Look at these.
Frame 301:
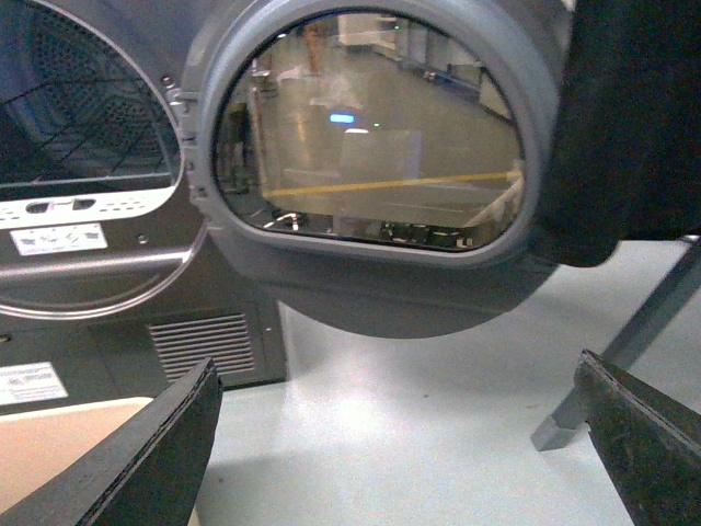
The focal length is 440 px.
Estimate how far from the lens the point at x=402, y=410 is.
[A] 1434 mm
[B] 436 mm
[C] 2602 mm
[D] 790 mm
[D] 790 mm
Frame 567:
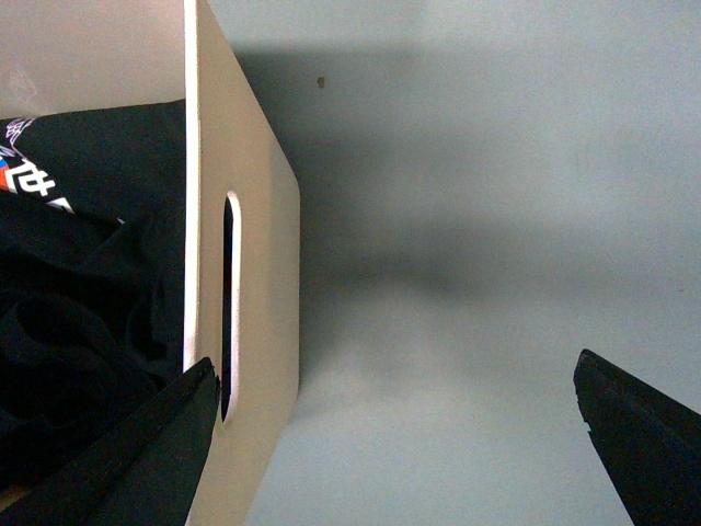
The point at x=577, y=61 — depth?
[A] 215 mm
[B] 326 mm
[B] 326 mm
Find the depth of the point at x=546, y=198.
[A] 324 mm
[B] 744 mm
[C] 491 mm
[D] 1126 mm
[A] 324 mm
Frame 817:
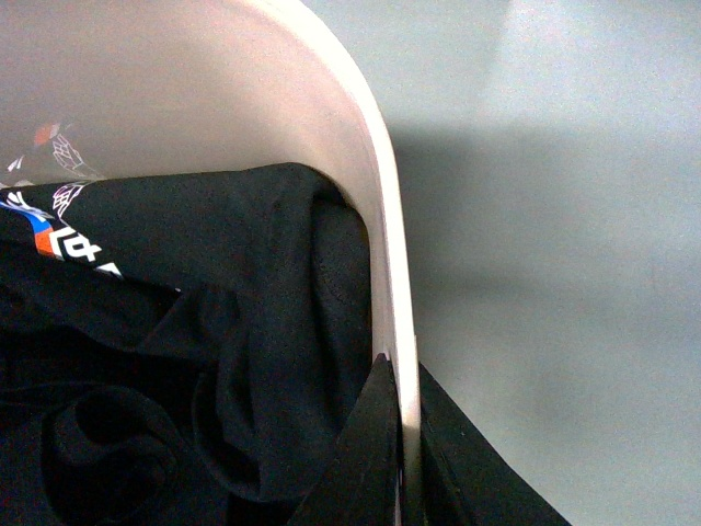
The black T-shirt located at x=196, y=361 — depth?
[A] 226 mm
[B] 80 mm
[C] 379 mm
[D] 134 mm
[A] 226 mm
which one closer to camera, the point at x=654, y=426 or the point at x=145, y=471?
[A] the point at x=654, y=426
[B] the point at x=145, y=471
[B] the point at x=145, y=471
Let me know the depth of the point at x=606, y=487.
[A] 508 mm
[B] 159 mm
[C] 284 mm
[C] 284 mm
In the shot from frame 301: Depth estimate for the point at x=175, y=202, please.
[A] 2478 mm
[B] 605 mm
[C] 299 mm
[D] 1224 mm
[B] 605 mm
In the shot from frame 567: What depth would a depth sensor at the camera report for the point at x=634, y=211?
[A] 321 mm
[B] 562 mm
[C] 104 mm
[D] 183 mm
[A] 321 mm
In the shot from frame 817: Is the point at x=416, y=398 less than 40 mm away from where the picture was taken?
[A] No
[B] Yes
[A] No
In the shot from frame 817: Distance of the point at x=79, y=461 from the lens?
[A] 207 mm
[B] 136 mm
[A] 207 mm
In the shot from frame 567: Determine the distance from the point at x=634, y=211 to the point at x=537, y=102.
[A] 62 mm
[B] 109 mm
[B] 109 mm
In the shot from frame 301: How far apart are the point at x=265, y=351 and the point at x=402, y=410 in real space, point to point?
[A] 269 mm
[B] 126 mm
[A] 269 mm
